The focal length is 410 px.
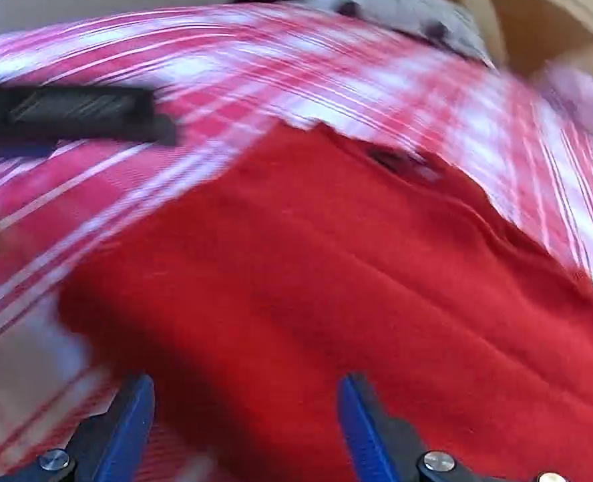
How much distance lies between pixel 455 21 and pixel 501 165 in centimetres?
89.9

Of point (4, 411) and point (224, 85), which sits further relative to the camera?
point (224, 85)

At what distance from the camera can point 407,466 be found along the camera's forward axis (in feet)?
0.238

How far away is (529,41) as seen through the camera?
4.111 ft

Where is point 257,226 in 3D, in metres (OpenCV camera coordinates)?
(-0.019, -0.007, 0.201)

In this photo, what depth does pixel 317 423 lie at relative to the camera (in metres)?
0.134

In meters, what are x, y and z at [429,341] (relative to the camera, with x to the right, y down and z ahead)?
(0.063, 0.046, 0.182)

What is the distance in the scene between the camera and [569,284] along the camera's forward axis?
273 mm

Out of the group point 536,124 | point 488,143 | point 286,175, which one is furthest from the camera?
point 536,124

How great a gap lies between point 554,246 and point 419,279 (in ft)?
0.710

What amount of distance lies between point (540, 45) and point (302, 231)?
1.584 m

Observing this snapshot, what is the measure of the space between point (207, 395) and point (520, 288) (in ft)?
0.722

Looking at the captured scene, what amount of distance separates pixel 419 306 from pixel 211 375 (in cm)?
11.3

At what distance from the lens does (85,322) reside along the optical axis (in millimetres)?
147

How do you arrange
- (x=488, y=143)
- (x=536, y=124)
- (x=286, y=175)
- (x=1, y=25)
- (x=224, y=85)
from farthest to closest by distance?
(x=1, y=25) > (x=536, y=124) > (x=488, y=143) > (x=224, y=85) > (x=286, y=175)

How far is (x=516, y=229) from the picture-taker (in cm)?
29.2

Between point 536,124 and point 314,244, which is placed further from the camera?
point 536,124

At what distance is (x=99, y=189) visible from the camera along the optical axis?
226 mm

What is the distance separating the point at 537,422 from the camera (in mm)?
161

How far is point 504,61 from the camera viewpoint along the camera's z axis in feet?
4.424

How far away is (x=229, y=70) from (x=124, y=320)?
37.8 cm

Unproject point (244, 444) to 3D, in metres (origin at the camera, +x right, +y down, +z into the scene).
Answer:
(-0.017, 0.070, 0.129)

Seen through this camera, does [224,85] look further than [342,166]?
Yes
